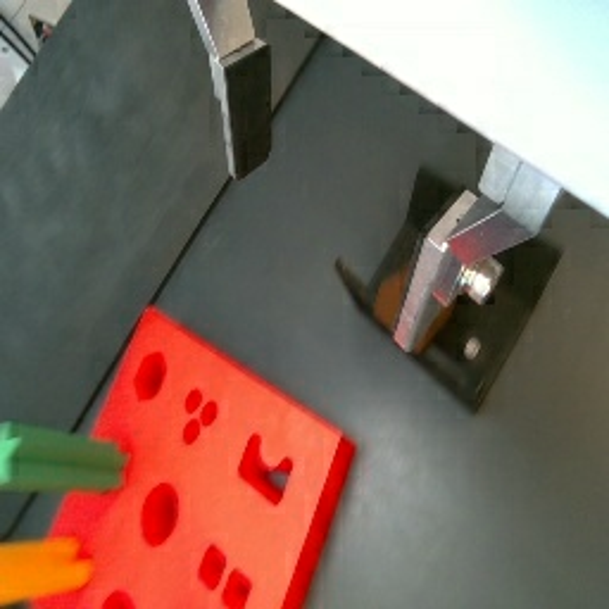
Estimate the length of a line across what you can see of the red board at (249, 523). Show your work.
Physical size: about 18.1 cm
Endpoints: (127, 471), (320, 554)
Size in pixels = sqrt((320 - 127)^2 + (554 - 471)^2) = 210 px
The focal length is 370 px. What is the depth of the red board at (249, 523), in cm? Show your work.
Distance from the camera = focal length * physical size / size in pixels = 370 * 18.1 / 210 = 31.9 cm
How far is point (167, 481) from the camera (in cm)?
31.9
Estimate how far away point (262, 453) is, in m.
0.294
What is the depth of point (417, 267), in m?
0.107
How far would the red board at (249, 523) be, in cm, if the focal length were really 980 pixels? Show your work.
Distance from the camera = focal length * physical size / size in pixels = 980 * 18.1 / 210 = 84.5 cm
